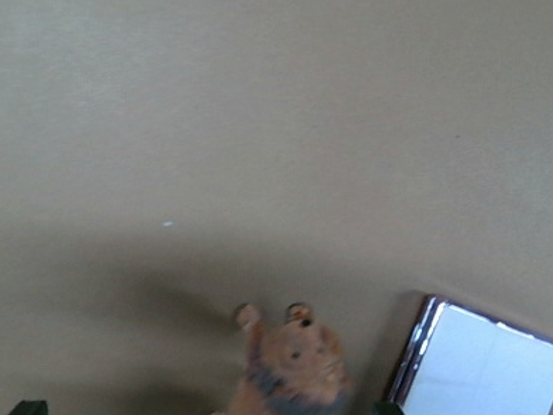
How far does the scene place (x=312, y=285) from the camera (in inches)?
9.76

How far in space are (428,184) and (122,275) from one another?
0.469 ft

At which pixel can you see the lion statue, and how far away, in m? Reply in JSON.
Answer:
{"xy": [277, 412], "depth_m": 0.175}

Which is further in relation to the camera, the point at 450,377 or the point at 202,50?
the point at 450,377

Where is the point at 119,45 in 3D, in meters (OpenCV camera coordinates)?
(-0.065, -0.067, 0.223)

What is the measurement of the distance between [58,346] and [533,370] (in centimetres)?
21.8

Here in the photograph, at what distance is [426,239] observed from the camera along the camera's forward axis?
256 millimetres

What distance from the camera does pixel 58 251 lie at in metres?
0.23

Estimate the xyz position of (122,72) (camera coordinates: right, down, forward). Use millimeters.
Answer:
(-65, -56, 225)

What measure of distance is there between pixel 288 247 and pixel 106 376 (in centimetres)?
9.8

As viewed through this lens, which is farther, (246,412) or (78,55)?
(78,55)

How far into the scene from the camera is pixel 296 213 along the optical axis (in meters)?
0.24

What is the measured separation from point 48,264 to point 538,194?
0.23 metres

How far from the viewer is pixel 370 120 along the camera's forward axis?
24.5 centimetres

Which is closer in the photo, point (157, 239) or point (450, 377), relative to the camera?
point (157, 239)

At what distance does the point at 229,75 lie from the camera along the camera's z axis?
0.23m

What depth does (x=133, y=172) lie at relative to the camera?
22.9 centimetres

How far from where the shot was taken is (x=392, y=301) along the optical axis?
256mm
